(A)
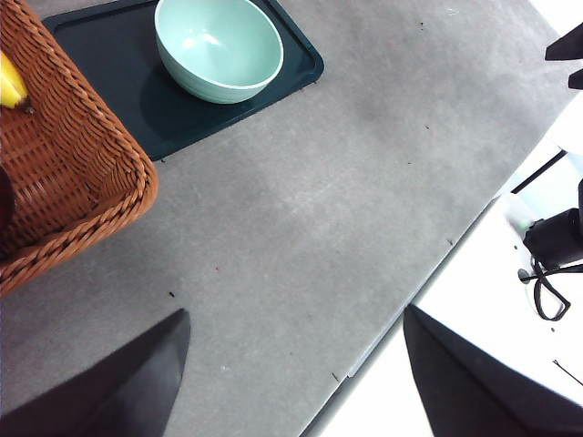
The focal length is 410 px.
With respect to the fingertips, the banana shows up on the left side of the frame.
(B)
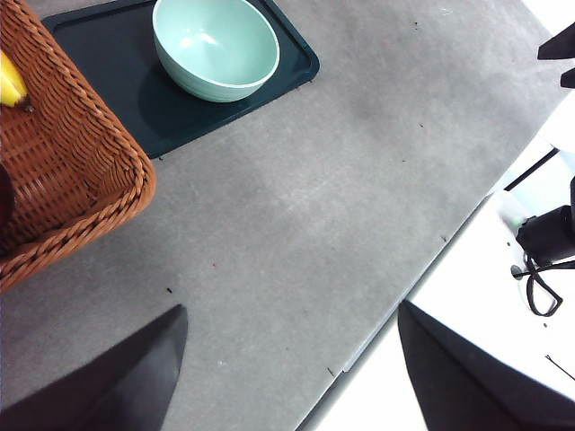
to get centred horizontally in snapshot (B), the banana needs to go right.
